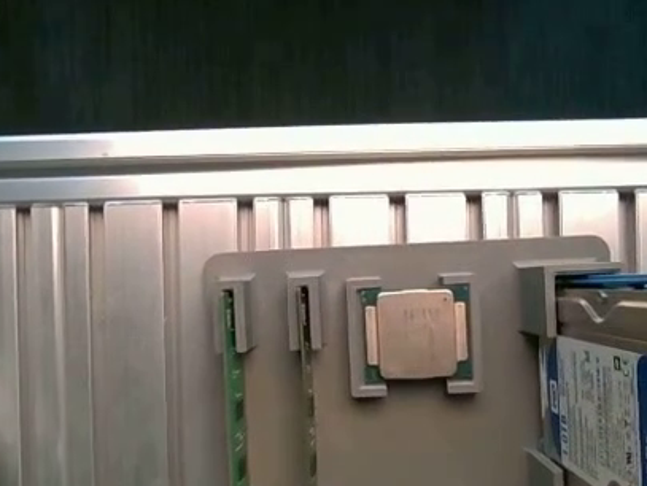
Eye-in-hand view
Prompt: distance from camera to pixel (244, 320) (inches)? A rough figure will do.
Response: 12

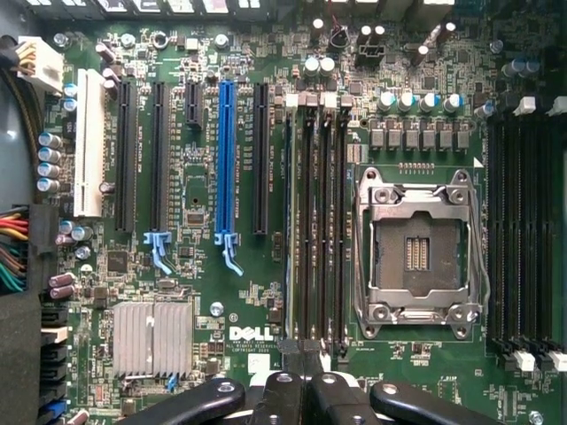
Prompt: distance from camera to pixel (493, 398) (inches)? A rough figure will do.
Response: 8

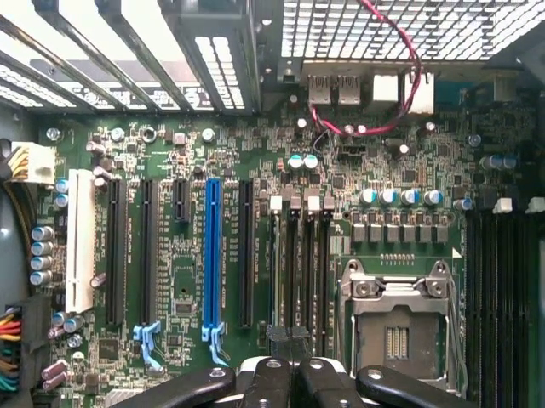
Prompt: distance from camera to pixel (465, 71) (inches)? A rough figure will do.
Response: 7

